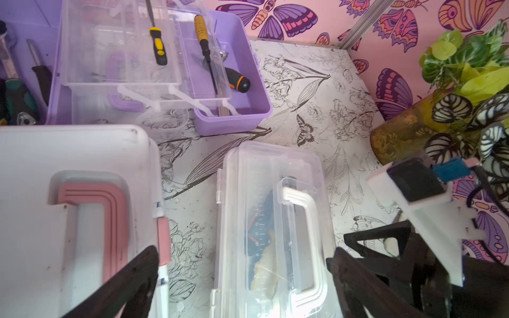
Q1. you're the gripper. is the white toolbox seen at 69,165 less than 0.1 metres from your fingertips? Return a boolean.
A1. false

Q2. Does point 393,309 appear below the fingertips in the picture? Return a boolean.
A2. true

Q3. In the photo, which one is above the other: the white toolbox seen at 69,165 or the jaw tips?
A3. the white toolbox seen at 69,165

